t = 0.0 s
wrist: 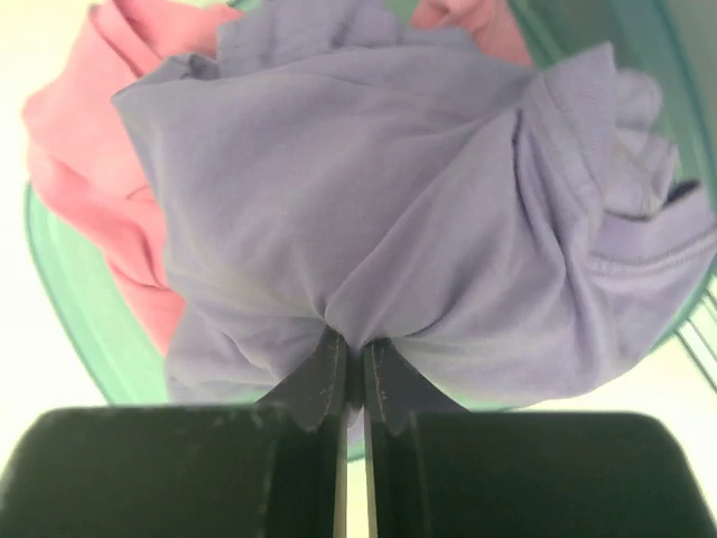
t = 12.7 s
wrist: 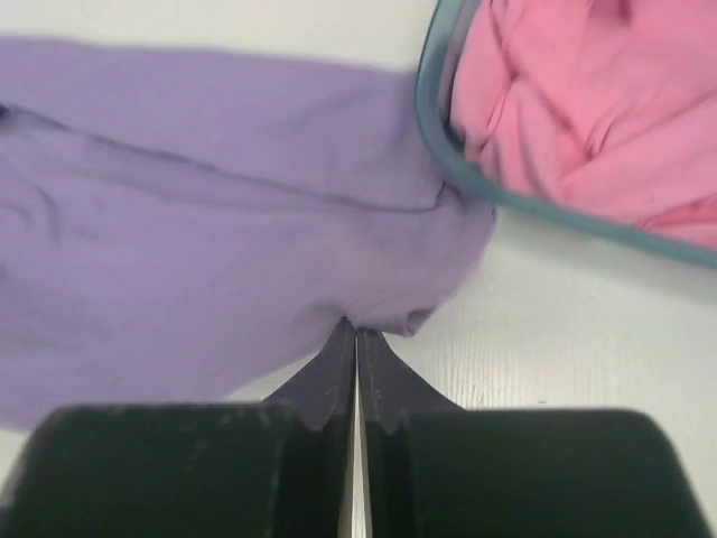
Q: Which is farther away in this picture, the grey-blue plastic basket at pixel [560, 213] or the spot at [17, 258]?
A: the spot at [17, 258]
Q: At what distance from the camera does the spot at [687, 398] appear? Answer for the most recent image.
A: about 28.6 cm
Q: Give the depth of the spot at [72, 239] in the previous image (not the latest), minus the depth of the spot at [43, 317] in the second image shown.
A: -6.3 cm
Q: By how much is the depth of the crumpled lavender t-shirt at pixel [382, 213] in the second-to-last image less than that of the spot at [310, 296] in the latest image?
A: 17.1 cm
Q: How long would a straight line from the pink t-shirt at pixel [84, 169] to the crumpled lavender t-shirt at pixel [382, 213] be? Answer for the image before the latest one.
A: about 20.5 cm
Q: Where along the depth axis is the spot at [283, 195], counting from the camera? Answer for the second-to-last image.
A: about 13.7 cm
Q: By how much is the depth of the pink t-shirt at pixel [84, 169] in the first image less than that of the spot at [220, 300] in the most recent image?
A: 7.0 cm
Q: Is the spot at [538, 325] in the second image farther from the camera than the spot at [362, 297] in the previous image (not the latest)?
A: yes
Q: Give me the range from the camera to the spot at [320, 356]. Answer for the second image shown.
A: about 10.4 cm
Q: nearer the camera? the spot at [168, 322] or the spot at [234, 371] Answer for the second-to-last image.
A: the spot at [234, 371]
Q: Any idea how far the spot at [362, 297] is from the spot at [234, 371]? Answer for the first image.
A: about 6.8 cm
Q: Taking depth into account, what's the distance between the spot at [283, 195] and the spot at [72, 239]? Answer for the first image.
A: about 21.2 cm
